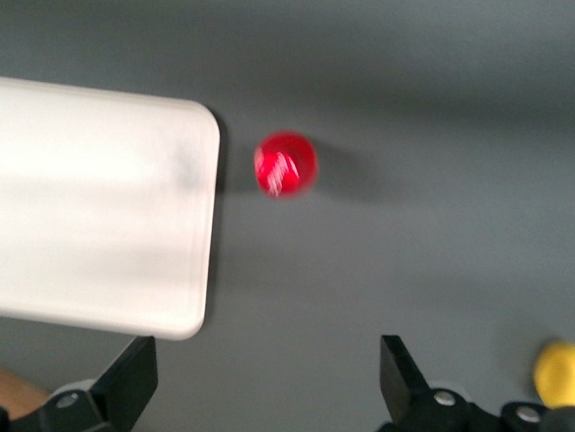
The point seen at <285, 164> and the point at <214, 241>: which is further from the camera?

point at <214, 241>

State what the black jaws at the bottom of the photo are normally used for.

They are used to grip and pick up objects.

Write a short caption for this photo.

Robot gripper above a grey surface

Distance from camera: which is greater, the point at <322, 358> or the point at <249, 11>?

point at <322, 358>

What distance is there between the point at <249, 11> and the point seen at <285, 164> in cm?

18.3

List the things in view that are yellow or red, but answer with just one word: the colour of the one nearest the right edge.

Yellow

Who's farther from the camera here, the point at <343, 120> or the point at <359, 407>?

point at <359, 407>

